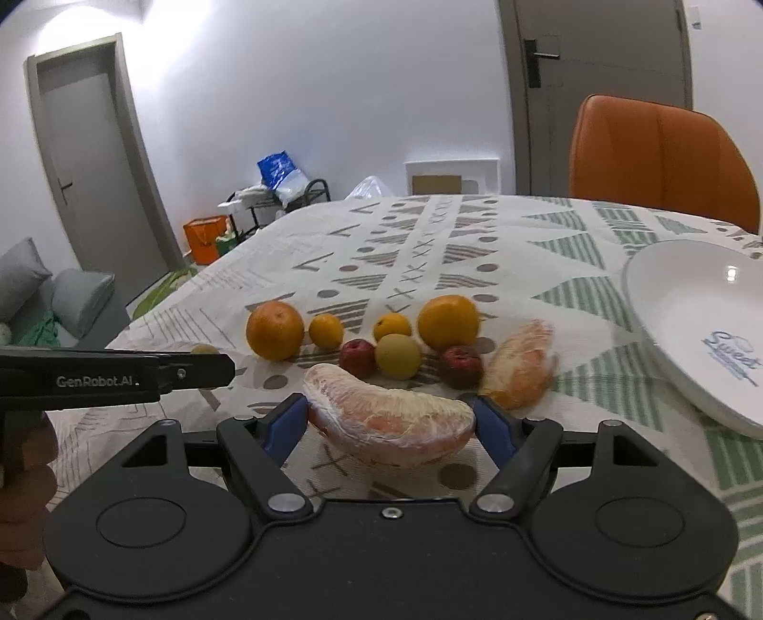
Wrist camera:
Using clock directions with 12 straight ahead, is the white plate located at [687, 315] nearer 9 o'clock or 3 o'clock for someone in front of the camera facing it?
9 o'clock.
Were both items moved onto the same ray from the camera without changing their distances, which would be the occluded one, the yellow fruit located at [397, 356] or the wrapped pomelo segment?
The yellow fruit.
